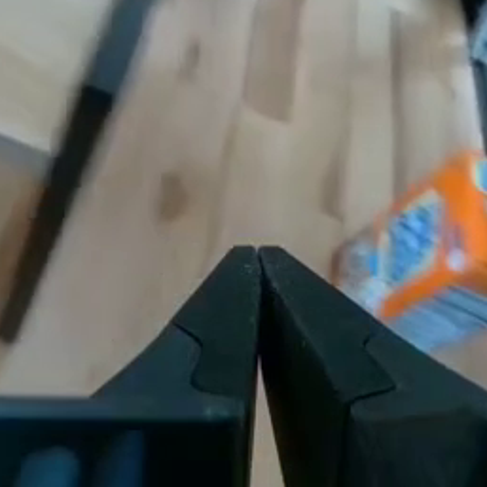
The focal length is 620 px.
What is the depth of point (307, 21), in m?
0.526
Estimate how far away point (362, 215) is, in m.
0.419
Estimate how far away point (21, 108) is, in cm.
17.6
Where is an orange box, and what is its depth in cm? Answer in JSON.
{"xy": [440, 270], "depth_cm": 27.1}
